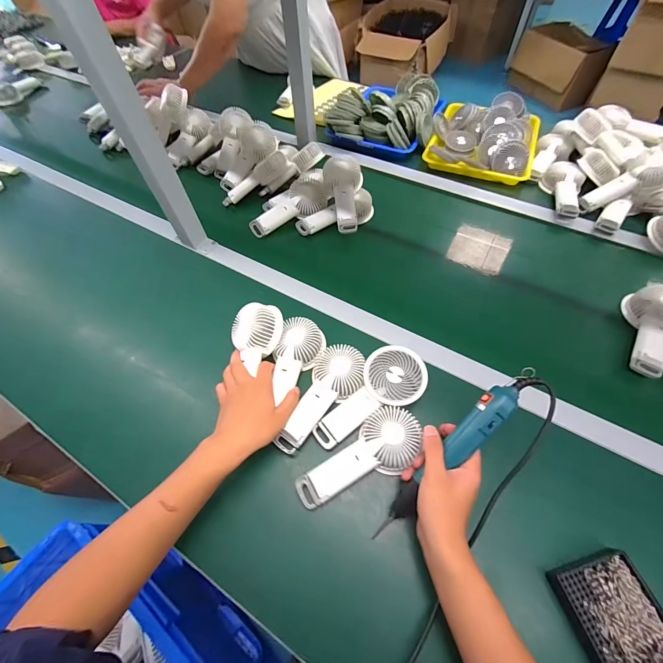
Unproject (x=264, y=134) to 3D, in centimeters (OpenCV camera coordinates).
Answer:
(-15.8, -46.2, 73.8)

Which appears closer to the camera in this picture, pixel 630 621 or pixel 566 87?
pixel 630 621

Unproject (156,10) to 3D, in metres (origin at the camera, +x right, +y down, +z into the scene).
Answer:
(-0.584, -1.073, 1.050)

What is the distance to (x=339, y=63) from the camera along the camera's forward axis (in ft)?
3.666

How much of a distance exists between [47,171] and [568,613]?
138.6 centimetres

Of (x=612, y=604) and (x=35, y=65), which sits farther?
(x=35, y=65)

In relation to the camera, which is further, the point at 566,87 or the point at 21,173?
the point at 566,87

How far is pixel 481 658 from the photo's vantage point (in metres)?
0.289

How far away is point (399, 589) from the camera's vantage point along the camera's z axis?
0.364 metres

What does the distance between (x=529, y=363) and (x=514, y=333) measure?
0.196 ft

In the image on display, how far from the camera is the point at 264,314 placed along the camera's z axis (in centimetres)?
48.8

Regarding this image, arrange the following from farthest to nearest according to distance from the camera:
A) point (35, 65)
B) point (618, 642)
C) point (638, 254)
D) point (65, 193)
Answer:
point (35, 65) > point (65, 193) > point (638, 254) > point (618, 642)

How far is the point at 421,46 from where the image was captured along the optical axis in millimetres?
2010

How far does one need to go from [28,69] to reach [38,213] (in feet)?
3.208

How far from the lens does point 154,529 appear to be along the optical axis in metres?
0.322

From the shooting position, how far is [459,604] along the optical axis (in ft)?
1.010

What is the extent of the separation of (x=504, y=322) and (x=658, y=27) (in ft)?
6.867

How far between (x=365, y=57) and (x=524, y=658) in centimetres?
297.3

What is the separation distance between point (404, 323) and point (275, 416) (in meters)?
0.399

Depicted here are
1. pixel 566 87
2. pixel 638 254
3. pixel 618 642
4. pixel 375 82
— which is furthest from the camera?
pixel 375 82

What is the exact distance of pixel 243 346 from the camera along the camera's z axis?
0.496m

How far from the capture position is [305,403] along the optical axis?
17.83 inches

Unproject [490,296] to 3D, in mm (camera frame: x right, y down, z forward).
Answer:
(310, -69, 613)
